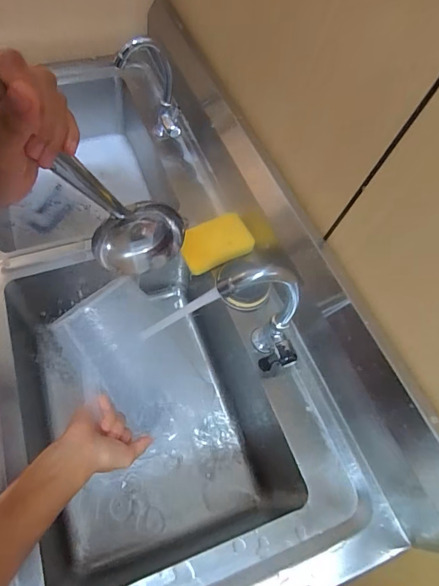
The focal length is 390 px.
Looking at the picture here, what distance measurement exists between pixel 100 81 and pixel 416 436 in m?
0.83

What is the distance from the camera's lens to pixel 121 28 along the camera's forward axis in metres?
0.76

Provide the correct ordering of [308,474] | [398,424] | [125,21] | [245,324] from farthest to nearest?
[125,21] → [245,324] → [308,474] → [398,424]

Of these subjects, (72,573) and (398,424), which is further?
(72,573)

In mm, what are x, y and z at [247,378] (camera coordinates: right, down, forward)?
(33, 122, 609)

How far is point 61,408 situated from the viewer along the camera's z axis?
64.9cm

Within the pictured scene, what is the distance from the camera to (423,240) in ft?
1.51

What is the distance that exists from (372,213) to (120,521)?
0.56m

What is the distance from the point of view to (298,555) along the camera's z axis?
18.69 inches

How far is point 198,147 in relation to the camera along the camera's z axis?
0.73 meters

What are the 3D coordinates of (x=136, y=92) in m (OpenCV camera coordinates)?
(-0.184, -0.434, 0.782)

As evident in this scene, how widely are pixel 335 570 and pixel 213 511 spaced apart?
0.22 metres

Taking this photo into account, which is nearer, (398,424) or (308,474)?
(398,424)

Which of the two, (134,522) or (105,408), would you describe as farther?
(134,522)

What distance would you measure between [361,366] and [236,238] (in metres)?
0.25

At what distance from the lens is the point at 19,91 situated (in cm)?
16.8

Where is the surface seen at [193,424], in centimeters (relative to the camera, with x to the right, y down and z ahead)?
(-5.3, 22.1, 69.6)

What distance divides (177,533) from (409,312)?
460mm

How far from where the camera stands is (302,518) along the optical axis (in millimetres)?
494

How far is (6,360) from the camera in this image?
0.49 m

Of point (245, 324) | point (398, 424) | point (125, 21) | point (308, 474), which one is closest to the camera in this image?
point (398, 424)

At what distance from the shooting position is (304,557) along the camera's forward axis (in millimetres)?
475

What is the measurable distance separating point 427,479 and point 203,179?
0.53 metres
